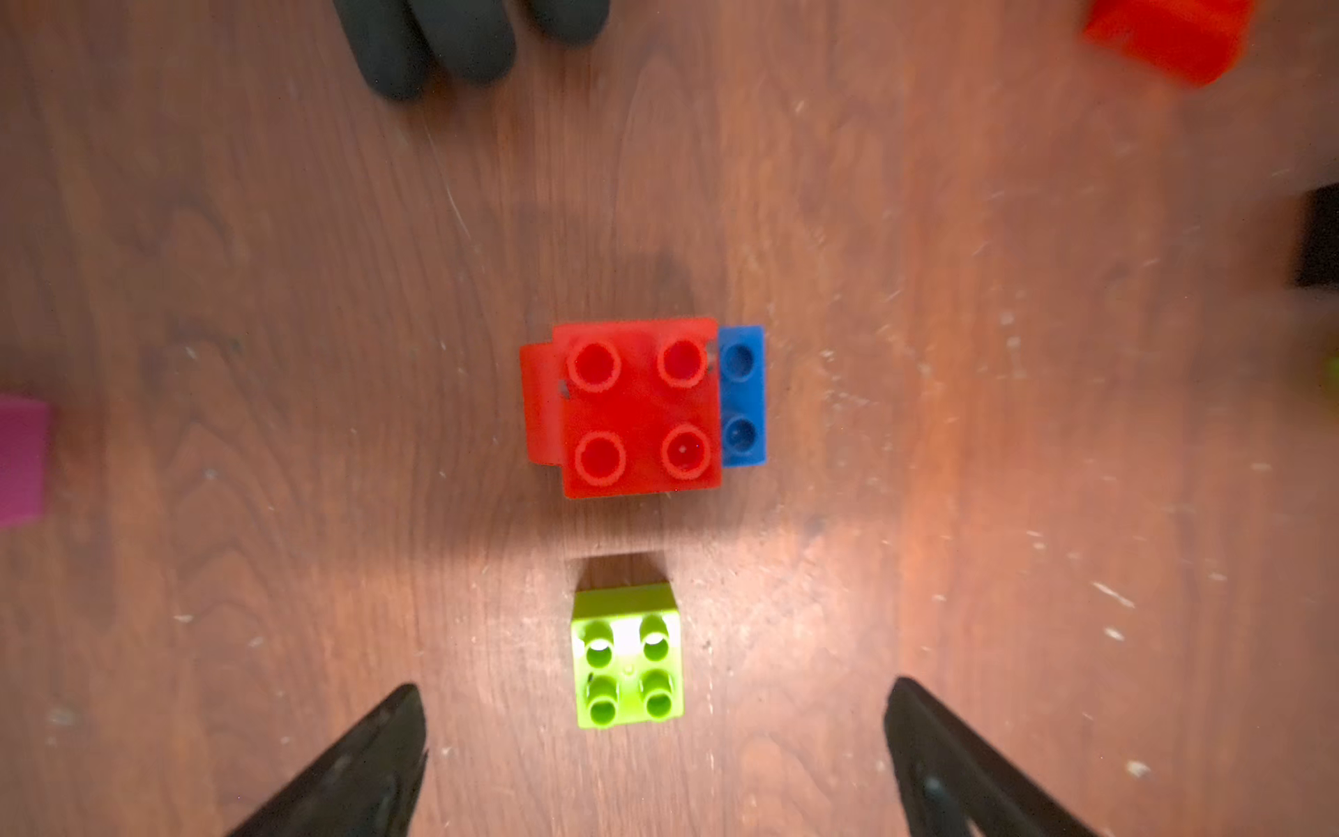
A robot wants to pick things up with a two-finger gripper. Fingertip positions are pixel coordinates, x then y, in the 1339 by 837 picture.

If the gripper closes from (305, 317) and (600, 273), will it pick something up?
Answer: No

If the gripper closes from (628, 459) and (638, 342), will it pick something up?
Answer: No

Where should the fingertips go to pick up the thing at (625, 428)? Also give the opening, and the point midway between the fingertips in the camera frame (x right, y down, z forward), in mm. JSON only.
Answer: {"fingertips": [[519, 405], [740, 398]], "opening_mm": 55, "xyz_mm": [-7, -6, 117]}

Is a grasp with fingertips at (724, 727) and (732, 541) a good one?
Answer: No

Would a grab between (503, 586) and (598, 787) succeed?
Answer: No

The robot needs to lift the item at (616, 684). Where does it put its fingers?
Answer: [[542, 652], [706, 635]]

